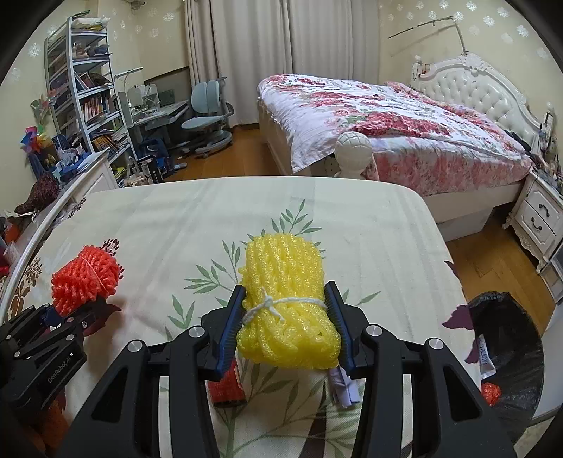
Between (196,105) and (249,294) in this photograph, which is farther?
(196,105)

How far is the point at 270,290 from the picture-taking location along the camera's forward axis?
97 mm

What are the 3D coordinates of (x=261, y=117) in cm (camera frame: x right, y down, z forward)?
(-21.2, -113.2, 181.7)

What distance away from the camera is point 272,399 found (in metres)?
0.12

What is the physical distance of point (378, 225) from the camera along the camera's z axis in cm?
23.3

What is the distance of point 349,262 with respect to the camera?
0.649 feet

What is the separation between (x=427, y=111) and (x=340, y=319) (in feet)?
4.11

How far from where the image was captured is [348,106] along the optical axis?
63.6 centimetres

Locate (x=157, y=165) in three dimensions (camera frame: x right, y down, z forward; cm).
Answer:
(-100.1, -56.5, 143.2)

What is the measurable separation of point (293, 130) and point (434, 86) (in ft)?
7.84

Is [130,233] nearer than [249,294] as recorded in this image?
No

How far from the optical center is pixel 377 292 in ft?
0.56

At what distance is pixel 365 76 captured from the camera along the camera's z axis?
7.303 feet

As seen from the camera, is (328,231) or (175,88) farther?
(175,88)

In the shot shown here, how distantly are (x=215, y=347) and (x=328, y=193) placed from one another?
24.7 cm

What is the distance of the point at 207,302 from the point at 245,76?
274.0 cm

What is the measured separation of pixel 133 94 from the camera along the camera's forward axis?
4.456 ft

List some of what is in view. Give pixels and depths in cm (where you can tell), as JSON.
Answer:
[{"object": "crumpled pale paper", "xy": [343, 386], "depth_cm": 10.9}, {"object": "orange-red scrap", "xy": [491, 393]}, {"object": "nightstand", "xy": [538, 218]}, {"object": "black-lined trash bin", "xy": [507, 352]}, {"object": "desk chair", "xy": [208, 116], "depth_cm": 203.1}]
